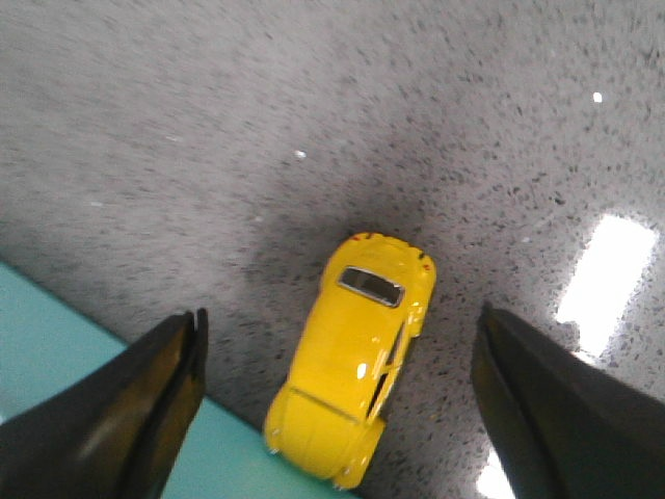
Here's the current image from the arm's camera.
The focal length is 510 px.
What depth would a depth sensor at the camera report for pixel (x=573, y=58)? Report lengths in cm.
That's 21.6 cm.

Find the difference in distance from the camera, pixel (x=269, y=312) versus pixel (x=570, y=278). Report lengths in cm.
It's 3.4 cm farther away.

Of pixel (x=121, y=200) and pixel (x=649, y=84), which has the smaller depth?
Pixel (x=649, y=84), it seems.

Pixel (x=582, y=451): more than 4 cm from the lens or not?
Yes

Depth reading at pixel (x=49, y=179)? Report lengths in cm.
Approximately 28.5 cm.

How far are pixel (x=649, y=84) and pixel (x=582, y=451) from each other? Report lengths in cm.
approx 18.6 cm

What's the spatial distance between pixel (x=121, y=200) and pixel (x=269, y=312)? Report lengths in cm.
About 10.3 cm apart.

